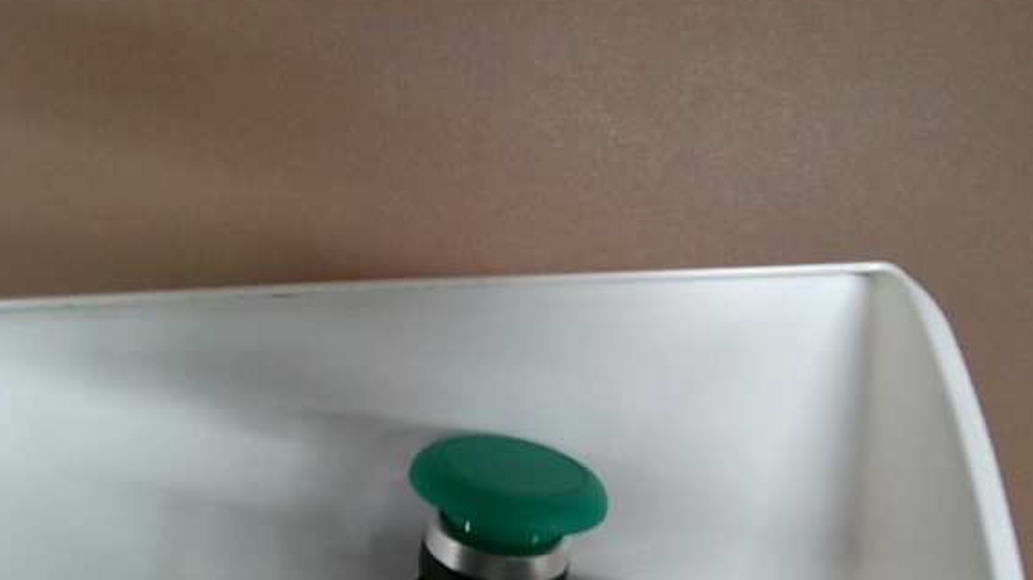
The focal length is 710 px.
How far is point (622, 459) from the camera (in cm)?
15.6
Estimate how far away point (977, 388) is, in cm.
22.9
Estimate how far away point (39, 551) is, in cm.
16.5
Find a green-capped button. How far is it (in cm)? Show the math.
Location: (508, 493)
Edges: (419, 494), (604, 494)
Size in the image = 604 - 419 = 185 px
Physical size ~ 3.8 cm
Distance = focal length * physical size / size in the image = 710 * 3.8 / 185 = 14.6 cm
